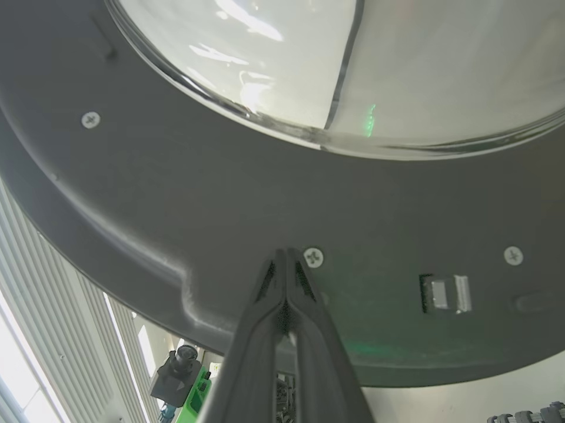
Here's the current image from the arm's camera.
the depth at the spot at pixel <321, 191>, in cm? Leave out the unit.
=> 11.9
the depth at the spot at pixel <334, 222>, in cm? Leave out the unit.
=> 11.5
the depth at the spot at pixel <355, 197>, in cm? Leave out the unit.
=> 11.9
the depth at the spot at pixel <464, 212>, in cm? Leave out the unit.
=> 12.3
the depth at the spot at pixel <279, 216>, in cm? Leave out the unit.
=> 12.1
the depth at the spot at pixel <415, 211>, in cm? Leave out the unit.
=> 12.2
